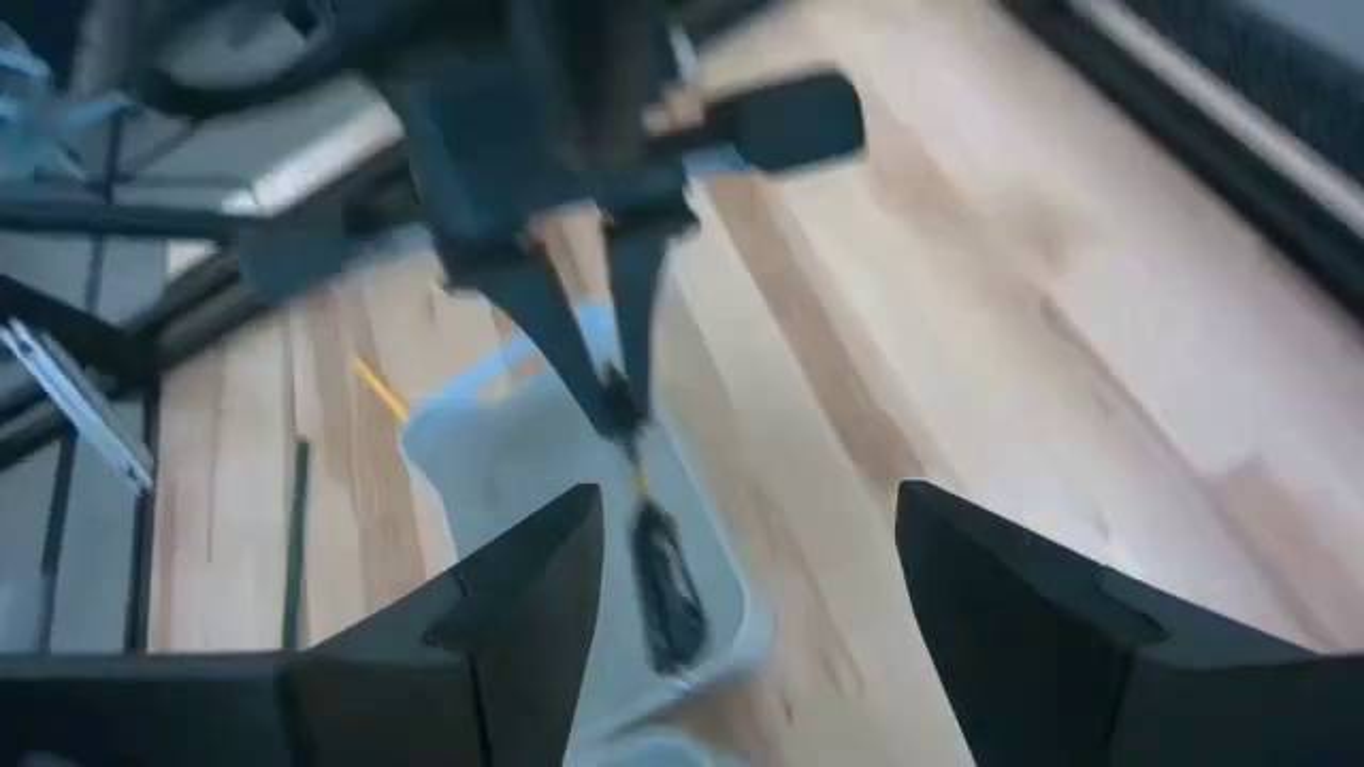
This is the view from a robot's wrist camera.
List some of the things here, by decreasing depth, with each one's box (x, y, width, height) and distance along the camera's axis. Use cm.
1. dark green stick: [281, 439, 30, 211]; 46.8 cm
2. white plastic bin: [401, 307, 371, 447]; 42.8 cm

